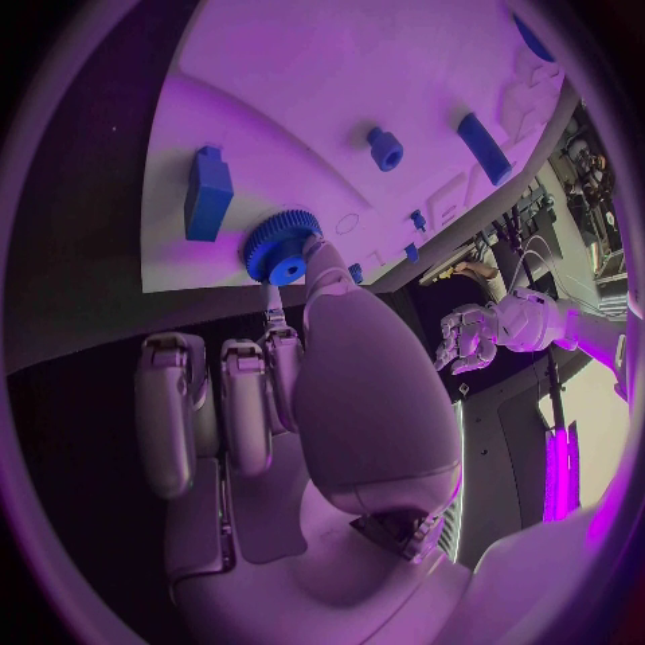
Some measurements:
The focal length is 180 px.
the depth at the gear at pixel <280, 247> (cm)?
11.0 centimeters
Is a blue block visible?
Yep
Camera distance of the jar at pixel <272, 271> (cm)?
I don't see any jar in this image.
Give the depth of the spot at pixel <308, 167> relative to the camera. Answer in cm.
8.3 centimeters
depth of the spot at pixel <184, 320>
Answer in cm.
16.7 centimeters
